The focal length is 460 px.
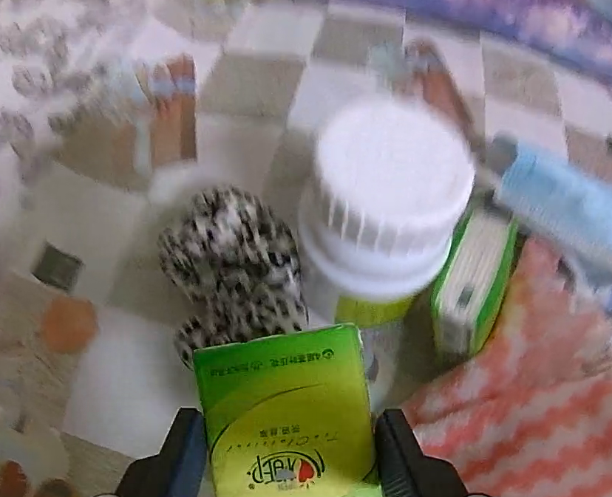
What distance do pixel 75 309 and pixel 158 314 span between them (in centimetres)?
4.6

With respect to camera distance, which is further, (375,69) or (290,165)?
(375,69)

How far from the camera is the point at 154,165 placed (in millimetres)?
254

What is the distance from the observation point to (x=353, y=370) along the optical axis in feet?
0.381

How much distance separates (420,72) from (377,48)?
38mm

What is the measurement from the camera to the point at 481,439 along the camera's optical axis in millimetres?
162

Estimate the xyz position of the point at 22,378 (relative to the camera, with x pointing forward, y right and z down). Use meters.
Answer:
(0.190, -0.144, 0.062)

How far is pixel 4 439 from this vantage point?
0.175 meters

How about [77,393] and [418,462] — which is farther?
[77,393]

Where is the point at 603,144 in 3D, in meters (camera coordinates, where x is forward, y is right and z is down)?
(0.278, 0.219, -0.084)

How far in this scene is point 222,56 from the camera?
302mm

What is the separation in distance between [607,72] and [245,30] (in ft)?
0.997

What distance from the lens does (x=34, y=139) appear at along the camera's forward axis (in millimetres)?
273

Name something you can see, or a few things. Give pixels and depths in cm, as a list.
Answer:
- green tissue pack (290, 447): 11.2 cm

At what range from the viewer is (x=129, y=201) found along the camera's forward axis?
0.242 metres

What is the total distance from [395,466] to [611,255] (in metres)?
0.196

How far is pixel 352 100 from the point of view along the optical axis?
284 millimetres

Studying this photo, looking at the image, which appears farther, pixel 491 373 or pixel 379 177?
pixel 491 373
